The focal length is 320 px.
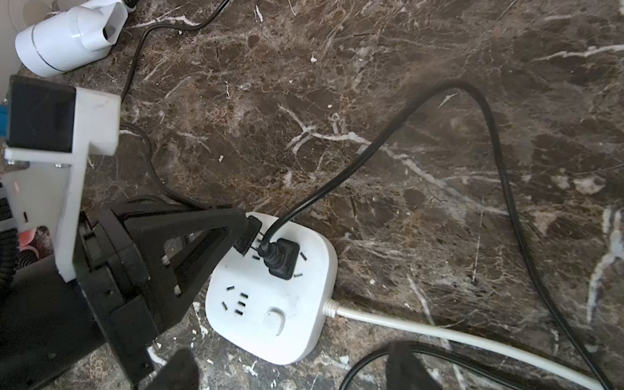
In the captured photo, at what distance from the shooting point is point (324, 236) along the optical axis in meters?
0.27

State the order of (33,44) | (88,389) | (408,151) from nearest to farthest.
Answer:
(408,151)
(88,389)
(33,44)

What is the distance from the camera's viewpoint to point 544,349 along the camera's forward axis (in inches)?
8.67

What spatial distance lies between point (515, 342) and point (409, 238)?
0.09m

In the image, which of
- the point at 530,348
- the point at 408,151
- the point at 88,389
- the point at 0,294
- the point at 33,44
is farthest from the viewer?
the point at 33,44

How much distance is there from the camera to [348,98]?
1.014 feet

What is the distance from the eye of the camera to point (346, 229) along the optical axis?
27.9 cm

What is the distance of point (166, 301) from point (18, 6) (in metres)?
0.71

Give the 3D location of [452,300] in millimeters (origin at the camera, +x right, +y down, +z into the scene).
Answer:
(99, 69, 242)

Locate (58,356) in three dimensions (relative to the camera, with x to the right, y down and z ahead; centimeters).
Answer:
(-12.8, 7.6, 15.7)

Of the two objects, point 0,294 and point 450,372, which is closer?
point 0,294

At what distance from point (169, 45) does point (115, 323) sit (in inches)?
14.62

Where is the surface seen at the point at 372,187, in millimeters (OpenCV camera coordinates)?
(50, -6, 280)

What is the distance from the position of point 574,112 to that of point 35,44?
612 mm

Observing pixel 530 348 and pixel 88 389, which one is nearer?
pixel 530 348

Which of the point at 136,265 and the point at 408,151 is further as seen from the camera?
the point at 408,151

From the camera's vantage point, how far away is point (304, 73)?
1.089ft

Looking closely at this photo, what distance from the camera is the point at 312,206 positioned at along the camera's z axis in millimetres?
293

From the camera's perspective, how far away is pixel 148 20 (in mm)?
442

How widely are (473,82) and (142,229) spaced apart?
271 mm

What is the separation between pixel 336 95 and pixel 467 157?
0.13 metres

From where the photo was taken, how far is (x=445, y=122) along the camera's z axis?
0.901 ft

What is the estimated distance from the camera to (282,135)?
322 mm
